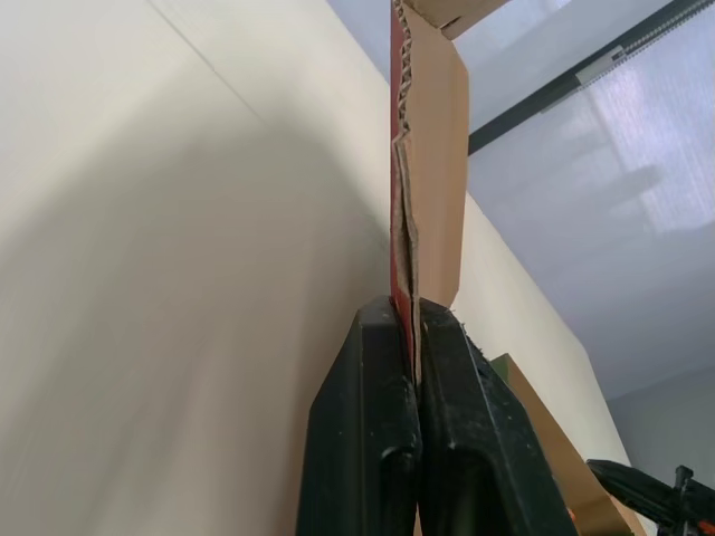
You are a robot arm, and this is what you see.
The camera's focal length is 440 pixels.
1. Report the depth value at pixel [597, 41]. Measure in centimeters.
Looks like 69.8 cm.
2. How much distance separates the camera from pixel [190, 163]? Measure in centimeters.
About 22.4 cm from the camera.
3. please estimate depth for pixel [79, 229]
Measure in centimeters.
It's 15.8 cm away.
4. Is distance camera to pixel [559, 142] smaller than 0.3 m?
nope
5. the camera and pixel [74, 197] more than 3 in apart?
yep
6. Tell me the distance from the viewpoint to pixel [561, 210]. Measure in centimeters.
Around 87.3 cm.
